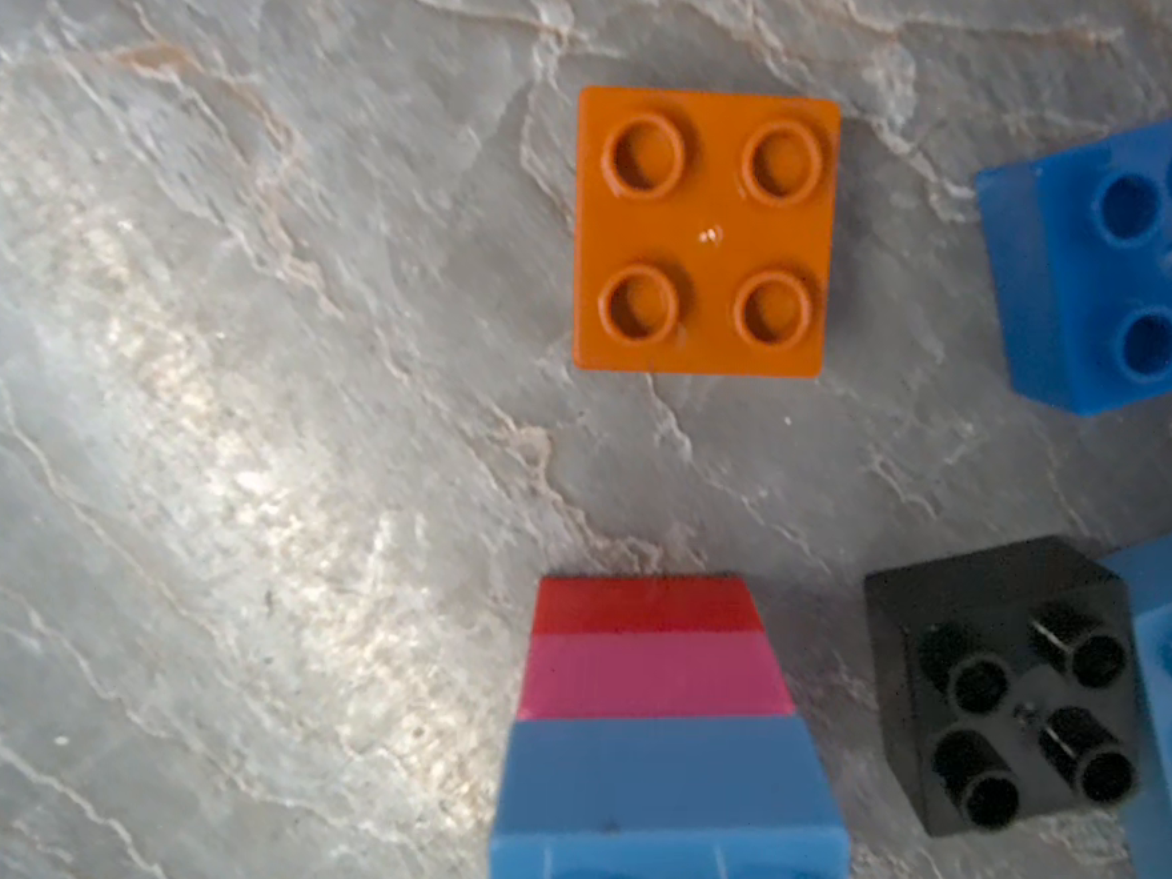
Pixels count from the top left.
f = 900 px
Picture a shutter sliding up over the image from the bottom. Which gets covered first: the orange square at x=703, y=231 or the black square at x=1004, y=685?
The black square.
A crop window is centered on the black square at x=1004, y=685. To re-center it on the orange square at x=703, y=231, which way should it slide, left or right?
Left.
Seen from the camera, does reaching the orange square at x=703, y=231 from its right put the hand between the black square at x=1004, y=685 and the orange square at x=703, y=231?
Yes.
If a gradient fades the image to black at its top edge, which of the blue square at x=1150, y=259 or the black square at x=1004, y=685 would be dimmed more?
The blue square.
